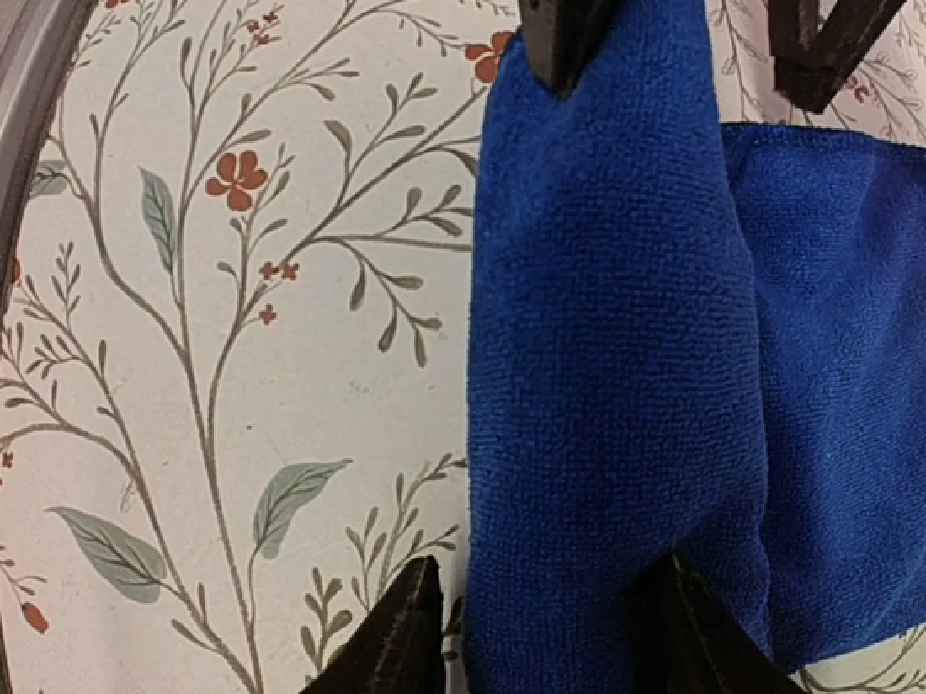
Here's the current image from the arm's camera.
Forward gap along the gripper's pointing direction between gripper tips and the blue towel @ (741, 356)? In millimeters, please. Approx. 14 millimetres.
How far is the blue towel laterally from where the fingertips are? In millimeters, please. Right: 33 millimetres.
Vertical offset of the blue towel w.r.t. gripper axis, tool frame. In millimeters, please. Up: 38 millimetres.
